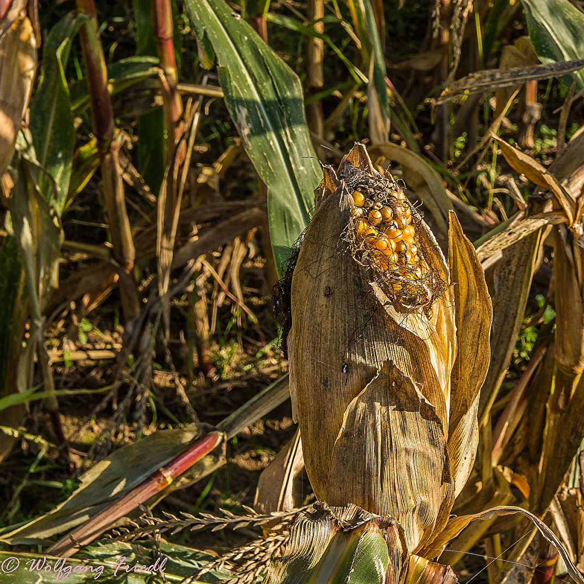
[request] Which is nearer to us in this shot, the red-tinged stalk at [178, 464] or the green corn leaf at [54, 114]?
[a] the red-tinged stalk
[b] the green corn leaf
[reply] a
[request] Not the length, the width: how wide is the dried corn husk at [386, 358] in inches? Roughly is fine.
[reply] 4 inches
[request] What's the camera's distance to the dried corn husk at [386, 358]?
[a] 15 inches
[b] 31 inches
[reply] a
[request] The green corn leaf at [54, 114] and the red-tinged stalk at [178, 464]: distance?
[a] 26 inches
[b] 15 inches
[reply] b
